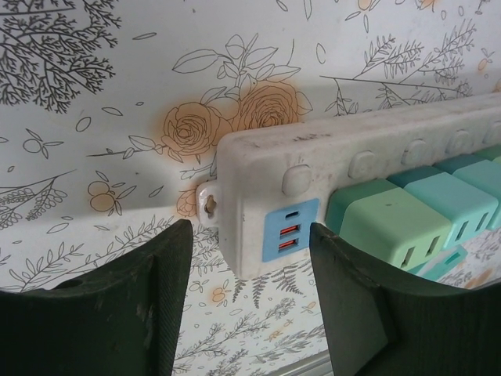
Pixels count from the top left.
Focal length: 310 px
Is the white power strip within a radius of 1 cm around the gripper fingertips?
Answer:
no
